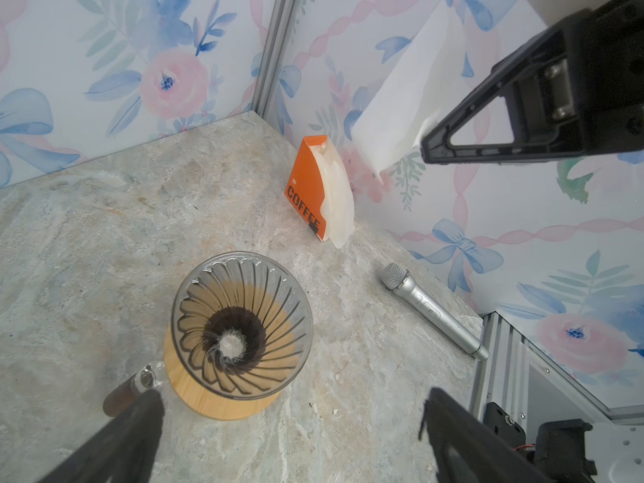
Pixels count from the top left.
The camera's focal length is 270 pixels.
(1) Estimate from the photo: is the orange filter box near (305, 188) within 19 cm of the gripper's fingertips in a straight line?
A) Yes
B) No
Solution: B)
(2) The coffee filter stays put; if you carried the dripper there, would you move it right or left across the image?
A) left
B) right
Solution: B)
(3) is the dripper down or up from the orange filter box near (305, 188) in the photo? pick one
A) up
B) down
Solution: B)
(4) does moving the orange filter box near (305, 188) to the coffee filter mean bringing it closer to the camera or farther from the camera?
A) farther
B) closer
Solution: B)
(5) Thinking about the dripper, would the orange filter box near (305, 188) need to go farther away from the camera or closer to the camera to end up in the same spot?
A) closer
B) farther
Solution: A)
